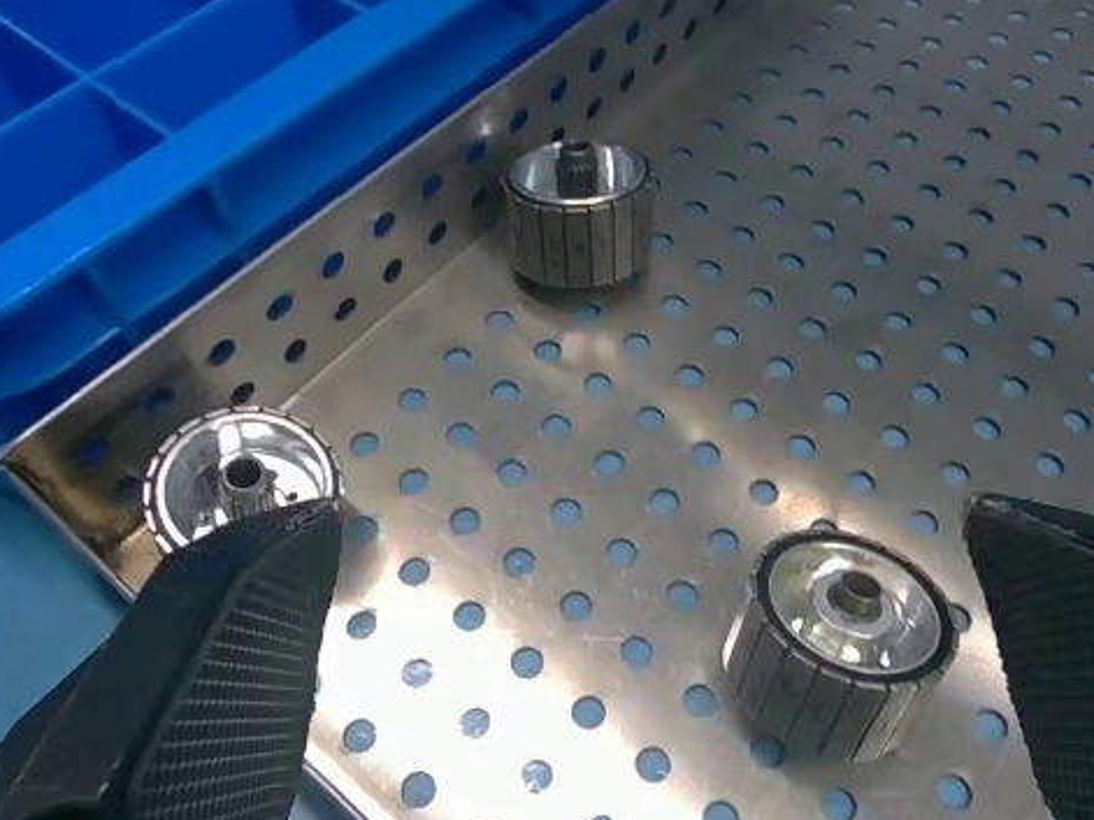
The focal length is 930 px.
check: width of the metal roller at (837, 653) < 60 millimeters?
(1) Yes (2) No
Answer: 1
